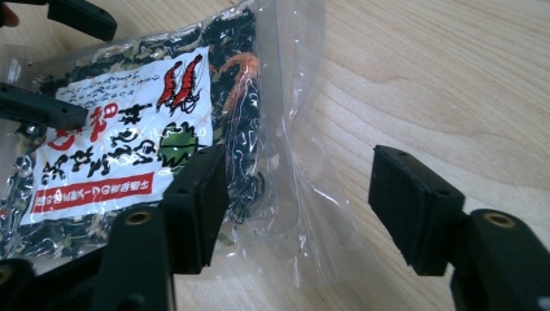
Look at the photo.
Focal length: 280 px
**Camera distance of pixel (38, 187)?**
16.2 centimeters

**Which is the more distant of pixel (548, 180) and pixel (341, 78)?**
Pixel (341, 78)

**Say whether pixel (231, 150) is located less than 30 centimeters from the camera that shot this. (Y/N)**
Y

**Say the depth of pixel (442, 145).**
14.1 centimeters

